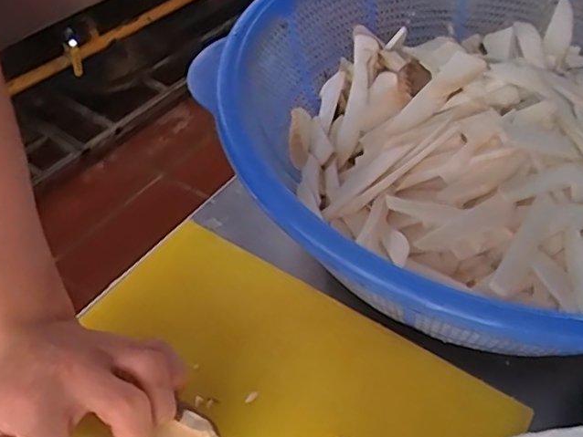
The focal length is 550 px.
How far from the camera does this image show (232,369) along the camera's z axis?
370mm

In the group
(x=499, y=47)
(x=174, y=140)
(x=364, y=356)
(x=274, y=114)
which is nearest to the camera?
(x=364, y=356)

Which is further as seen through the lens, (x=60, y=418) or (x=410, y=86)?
(x=410, y=86)

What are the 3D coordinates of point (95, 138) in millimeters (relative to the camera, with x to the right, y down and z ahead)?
(-562, -235, 1709)

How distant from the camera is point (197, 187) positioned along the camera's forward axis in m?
1.633

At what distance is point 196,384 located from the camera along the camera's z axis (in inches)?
14.28

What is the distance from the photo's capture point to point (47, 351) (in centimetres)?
32.3

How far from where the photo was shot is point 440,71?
0.439 metres

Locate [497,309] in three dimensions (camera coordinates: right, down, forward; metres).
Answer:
(0.099, 0.044, 0.255)

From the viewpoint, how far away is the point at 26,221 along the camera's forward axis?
372 mm

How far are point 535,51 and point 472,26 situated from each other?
0.258 feet

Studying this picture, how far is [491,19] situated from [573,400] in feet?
1.260

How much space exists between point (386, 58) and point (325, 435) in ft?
1.001

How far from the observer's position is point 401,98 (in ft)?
1.426

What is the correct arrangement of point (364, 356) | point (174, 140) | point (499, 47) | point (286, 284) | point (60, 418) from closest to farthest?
point (60, 418) → point (364, 356) → point (286, 284) → point (499, 47) → point (174, 140)

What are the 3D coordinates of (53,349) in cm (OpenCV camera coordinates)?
(-12.9, 7.3, 32.3)

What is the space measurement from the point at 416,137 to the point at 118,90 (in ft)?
5.152

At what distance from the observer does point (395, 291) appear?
0.880ft

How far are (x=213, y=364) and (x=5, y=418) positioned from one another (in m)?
0.119

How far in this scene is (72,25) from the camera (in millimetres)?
1376

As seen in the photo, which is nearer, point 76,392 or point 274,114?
point 76,392

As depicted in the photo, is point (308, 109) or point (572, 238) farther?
point (308, 109)

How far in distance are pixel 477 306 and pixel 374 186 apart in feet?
0.543
